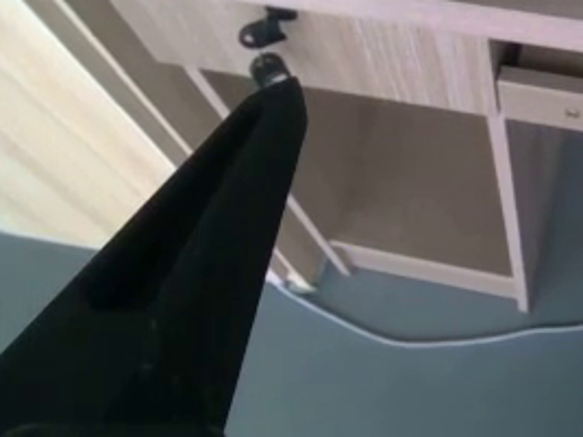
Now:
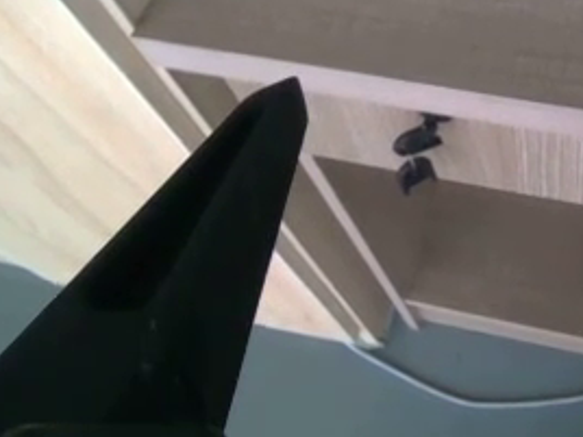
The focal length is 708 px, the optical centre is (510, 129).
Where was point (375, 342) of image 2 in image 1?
[307, 286]
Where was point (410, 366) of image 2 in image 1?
[341, 309]
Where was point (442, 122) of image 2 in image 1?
[289, 19]
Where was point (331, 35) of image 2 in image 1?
out of view
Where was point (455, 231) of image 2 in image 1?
[381, 177]
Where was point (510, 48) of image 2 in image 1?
out of view
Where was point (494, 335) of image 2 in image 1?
[422, 279]
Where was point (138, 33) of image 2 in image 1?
out of view
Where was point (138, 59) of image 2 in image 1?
out of view
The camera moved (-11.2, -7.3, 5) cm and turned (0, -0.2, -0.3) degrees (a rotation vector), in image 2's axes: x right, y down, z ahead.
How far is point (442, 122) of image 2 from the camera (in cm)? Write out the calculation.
Same point in image 1: (289, 19)
Lens distortion: small
With the camera's turn undone = (289, 19) rotated by (0, 0.2, 0.3) degrees = (292, 18)
Disparity in x = 292 - 442 = -150 px
Pixels from centre = 292 - 510 = -218 px
Depth = (focal length * move right - pixels from centre * move ahead) / disparity = (708 * (-11.2) - (-218) * 5) / (-150) = (-7929.6 - (-1090)) / (-150) = -6839.6 / (-150) = 45.6 cm
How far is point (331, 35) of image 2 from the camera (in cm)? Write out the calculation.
Same point in image 1: out of view, so can't triangulate
Estimated depth ~ 41.3 cm
